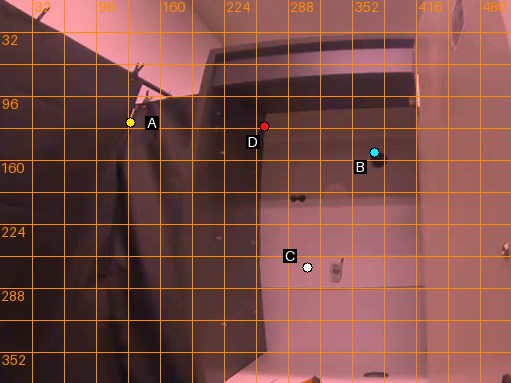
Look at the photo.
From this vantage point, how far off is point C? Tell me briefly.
0.326m.
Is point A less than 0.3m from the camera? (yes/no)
no
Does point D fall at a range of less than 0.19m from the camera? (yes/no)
no
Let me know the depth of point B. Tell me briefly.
I'd say 0.328m.
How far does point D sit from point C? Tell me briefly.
Close to 0.158m.
